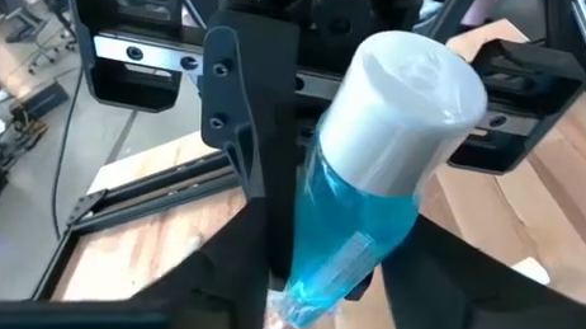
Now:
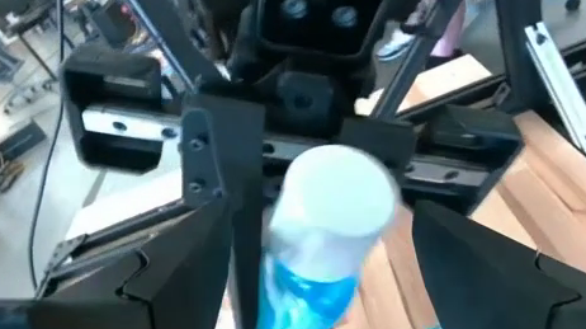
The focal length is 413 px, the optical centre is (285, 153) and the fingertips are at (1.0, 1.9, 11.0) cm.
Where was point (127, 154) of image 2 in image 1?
[142, 91]
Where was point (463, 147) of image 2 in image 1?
[511, 92]
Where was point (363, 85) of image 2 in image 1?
[406, 16]
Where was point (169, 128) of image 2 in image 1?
[189, 57]
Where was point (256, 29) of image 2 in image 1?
out of view
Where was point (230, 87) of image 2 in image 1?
[259, 8]
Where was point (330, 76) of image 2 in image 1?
out of view
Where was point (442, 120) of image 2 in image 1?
[492, 57]
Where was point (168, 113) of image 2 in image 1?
[187, 43]
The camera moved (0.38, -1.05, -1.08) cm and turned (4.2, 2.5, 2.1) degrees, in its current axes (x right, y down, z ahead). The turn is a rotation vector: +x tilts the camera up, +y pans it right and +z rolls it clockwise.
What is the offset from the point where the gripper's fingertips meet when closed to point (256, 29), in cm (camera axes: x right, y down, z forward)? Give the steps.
Same point in image 1: out of view, so can't triangulate
Estimated depth ≈ 16.2 cm
Right of the camera = (x - centre x) × depth / focal length = (256 - 285) × 16.2 / 413 = -1.1 cm
Down from the camera = (y - centre y) × depth / focal length = (29 - 153) × 16.2 / 413 = -4.9 cm
Offset = (right, down, depth) - fingertips = (-1.1, -4.9, 16.2) - (1.0, 1.9, 11.0) = (-2.1, -6.8, 5.2) cm
Between the fingers? no
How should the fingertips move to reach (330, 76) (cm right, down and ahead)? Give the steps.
Same point in image 1: out of view, so can't triangulate
Estimated depth ≈ 16.3 cm
Right of the camera = (x - centre x) × depth / focal length = (330 - 285) × 16.3 / 413 = 1.8 cm
Down from the camera = (y - centre y) × depth / focal length = (76 - 153) × 16.3 / 413 = -3.0 cm
Offset = (right, down, depth) - fingertips = (1.8, -3.0, 16.3) - (1.0, 1.9, 11.0) = (0.8, -4.9, 5.3) cm
Between the fingers? no
